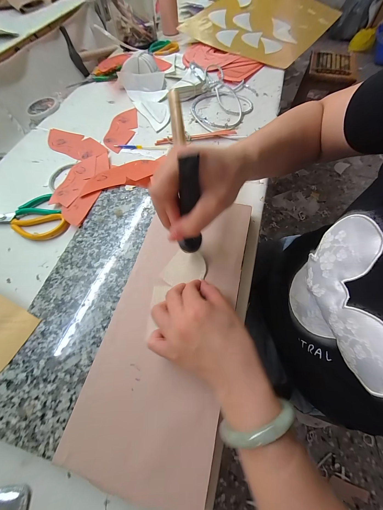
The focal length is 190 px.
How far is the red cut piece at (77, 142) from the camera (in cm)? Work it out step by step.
Edge pixels: (48, 132), (107, 151)
Physical size: about 14.7 cm
Apparent size = sqrt((107 - 48)^2 + (151 - 132)^2) = 62 px
Distance = focal length * physical size / apparent size = 190 * 14.7 / 62 = 45.0 cm
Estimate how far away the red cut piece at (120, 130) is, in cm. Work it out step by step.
Edge pixels: (133, 108), (113, 151)
Physical size: about 12.1 cm
Apparent size = sqrt((133 - 113)^2 + (151 - 108)^2) = 47 px
Distance = focal length * physical size / apparent size = 190 * 12.1 / 47 = 48.9 cm
